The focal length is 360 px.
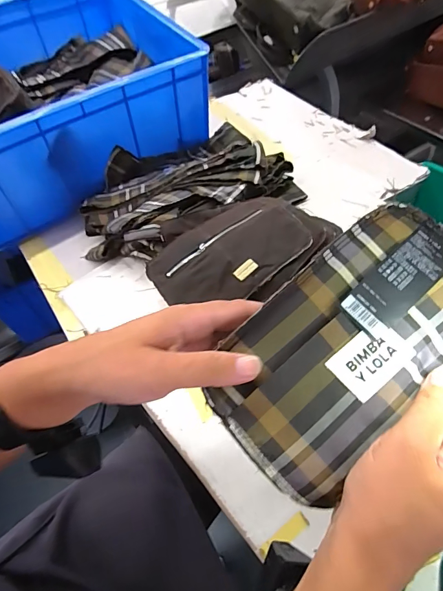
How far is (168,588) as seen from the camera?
0.373 metres

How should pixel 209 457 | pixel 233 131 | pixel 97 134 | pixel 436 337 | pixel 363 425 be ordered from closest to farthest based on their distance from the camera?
pixel 363 425
pixel 436 337
pixel 209 457
pixel 97 134
pixel 233 131

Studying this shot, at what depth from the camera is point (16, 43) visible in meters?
0.817

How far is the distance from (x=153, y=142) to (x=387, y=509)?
696mm

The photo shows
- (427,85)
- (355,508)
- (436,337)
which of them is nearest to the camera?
(355,508)

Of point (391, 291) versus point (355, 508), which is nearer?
point (355, 508)

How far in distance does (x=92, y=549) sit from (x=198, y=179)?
1.747 ft

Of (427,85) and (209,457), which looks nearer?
(209,457)

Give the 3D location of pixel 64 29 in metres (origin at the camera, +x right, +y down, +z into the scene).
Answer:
(-0.287, -0.470, 0.830)

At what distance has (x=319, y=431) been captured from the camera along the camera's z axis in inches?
8.22

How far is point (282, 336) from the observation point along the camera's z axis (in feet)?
0.805

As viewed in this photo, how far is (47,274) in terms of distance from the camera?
0.608 metres

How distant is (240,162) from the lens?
23.59 inches

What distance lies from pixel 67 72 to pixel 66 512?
76.1cm

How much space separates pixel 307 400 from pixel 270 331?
5.4 centimetres

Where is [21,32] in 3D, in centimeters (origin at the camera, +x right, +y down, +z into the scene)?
(-35.6, -44.9, 80.6)

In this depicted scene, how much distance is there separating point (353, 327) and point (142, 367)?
0.454 ft

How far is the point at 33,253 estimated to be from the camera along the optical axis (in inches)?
25.52

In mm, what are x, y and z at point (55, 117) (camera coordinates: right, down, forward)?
(-229, -232, 596)

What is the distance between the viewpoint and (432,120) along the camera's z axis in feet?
4.375

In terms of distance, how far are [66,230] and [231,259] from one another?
34.7cm

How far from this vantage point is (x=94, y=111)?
2.060ft

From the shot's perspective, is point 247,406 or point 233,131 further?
point 233,131
